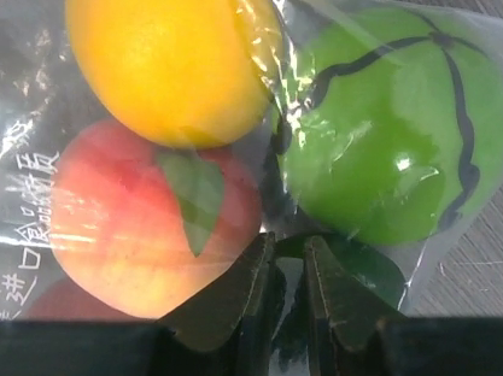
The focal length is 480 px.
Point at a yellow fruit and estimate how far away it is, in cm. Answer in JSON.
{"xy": [169, 36], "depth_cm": 13.7}
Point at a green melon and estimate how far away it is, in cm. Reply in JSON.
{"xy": [398, 139], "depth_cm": 14.1}
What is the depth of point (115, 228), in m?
0.15
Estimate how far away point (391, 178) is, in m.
0.14
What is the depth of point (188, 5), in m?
0.14
